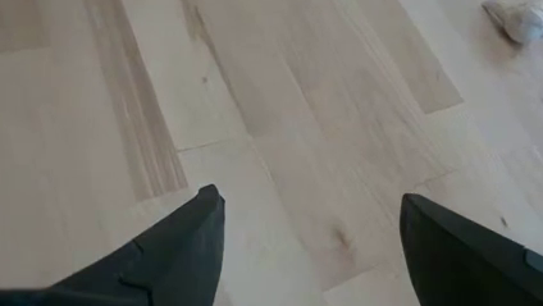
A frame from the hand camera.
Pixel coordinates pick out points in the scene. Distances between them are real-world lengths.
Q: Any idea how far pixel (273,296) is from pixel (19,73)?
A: 0.175 m
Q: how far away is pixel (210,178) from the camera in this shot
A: 0.228 m
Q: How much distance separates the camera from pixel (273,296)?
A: 0.212 m
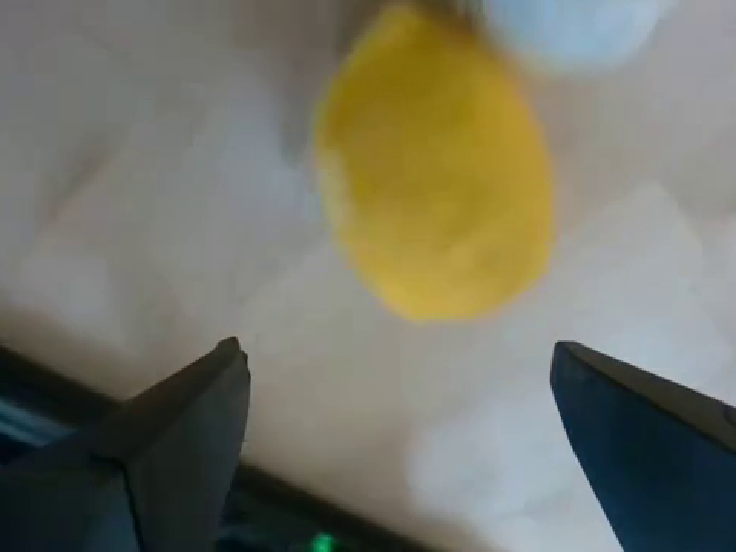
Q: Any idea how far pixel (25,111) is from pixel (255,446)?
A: 0.161 m
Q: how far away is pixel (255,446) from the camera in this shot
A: 0.224 m
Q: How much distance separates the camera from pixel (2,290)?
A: 0.164 m
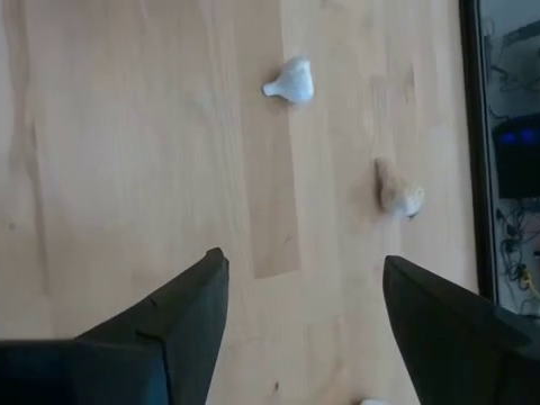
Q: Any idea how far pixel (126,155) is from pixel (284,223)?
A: 0.136 m
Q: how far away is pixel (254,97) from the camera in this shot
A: 0.299 m
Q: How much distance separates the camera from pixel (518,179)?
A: 2.172 m
